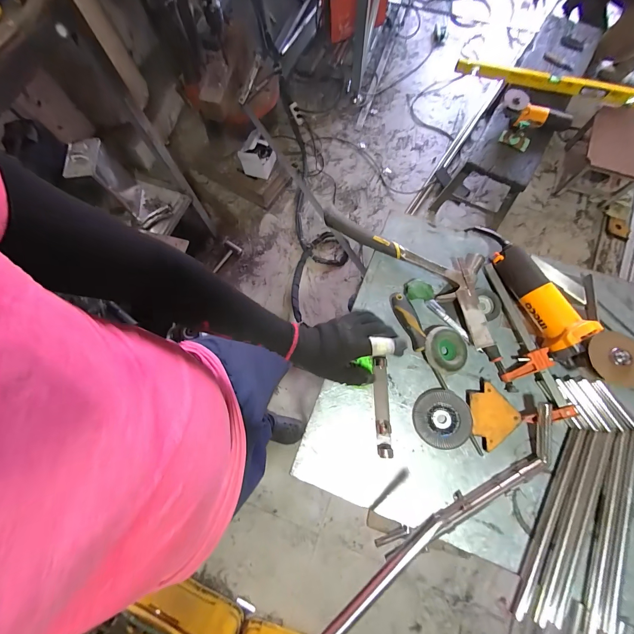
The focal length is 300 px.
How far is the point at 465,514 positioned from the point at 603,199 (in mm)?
1988

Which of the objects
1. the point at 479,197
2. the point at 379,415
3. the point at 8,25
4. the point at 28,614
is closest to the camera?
the point at 28,614

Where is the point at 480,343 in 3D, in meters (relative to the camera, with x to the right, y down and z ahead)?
(0.290, 0.047, 0.528)

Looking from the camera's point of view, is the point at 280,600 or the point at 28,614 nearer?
the point at 28,614

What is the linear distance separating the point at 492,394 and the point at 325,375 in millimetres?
292

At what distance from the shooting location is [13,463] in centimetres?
17.0

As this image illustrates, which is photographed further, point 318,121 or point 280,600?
point 318,121

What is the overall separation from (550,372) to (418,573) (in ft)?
3.983

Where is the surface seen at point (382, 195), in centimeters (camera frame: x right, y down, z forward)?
(37.8, -69.6, 171.0)

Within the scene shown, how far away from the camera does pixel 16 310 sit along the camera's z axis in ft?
0.600

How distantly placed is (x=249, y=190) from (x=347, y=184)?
0.557 m

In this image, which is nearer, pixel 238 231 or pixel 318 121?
pixel 238 231

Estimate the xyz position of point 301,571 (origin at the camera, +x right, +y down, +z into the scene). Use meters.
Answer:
(-0.062, 1.036, 1.214)

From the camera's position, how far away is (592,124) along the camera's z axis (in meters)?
1.562

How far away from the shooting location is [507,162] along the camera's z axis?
122.4 cm

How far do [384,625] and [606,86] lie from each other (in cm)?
233.9

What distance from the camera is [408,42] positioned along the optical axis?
82.13 inches

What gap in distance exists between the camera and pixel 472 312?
1.783 ft

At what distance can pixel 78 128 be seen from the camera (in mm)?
1580

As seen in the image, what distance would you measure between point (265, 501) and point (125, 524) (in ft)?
4.060

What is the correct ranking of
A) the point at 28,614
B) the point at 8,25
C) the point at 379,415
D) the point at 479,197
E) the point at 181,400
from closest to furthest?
the point at 28,614 < the point at 181,400 < the point at 379,415 < the point at 8,25 < the point at 479,197

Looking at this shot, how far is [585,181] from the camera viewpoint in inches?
64.08

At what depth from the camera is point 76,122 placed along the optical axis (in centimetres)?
157.1
